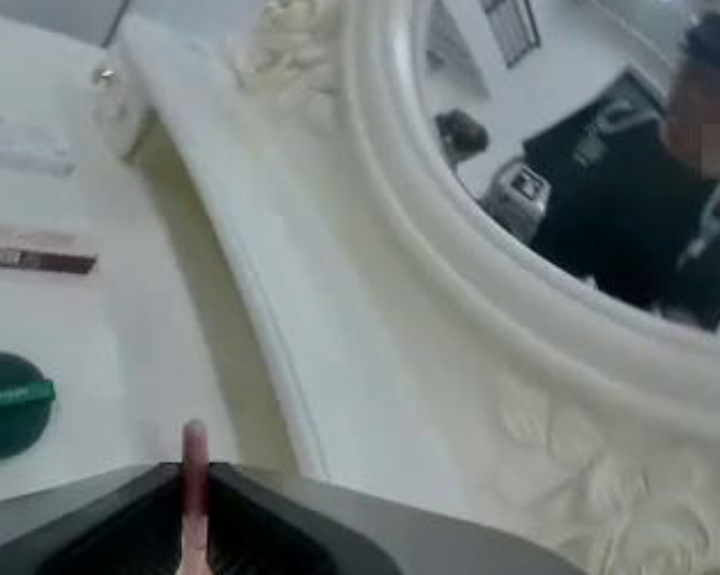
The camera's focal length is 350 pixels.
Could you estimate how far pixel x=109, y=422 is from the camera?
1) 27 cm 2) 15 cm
2

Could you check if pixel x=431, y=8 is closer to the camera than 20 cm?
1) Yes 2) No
2

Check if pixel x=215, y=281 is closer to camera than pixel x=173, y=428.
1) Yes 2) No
2

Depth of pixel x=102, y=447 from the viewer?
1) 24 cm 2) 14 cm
2

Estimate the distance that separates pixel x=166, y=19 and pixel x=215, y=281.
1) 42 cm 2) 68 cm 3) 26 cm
2

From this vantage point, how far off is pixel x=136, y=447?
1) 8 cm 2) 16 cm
2

